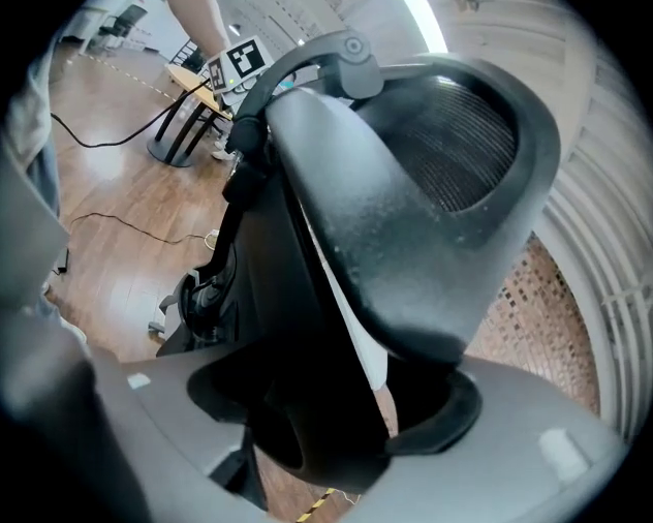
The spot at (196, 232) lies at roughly 103 cm from the camera.
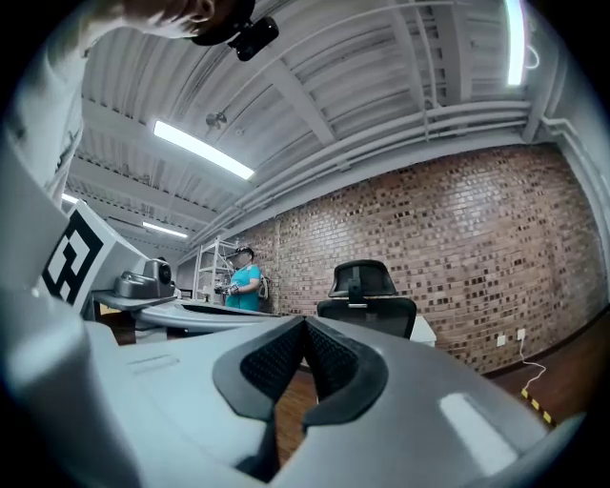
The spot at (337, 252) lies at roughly 165 cm from the camera.
